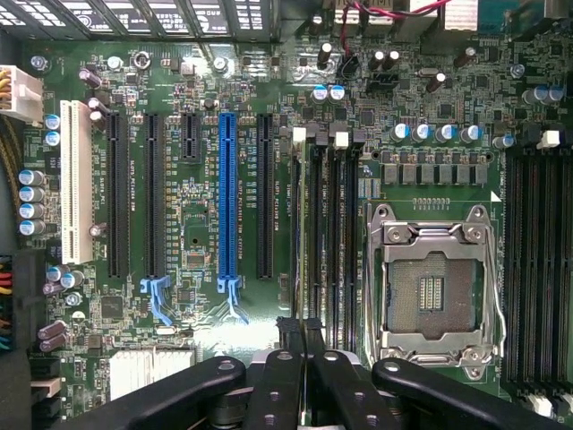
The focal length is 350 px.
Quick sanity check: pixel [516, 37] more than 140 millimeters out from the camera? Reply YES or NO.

YES

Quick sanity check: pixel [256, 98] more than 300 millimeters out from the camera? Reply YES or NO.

NO

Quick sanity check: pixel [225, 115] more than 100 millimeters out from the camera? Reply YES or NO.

YES

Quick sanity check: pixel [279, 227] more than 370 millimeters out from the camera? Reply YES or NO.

NO

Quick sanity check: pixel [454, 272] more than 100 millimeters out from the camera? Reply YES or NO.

YES

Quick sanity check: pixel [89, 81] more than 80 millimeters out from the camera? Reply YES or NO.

YES

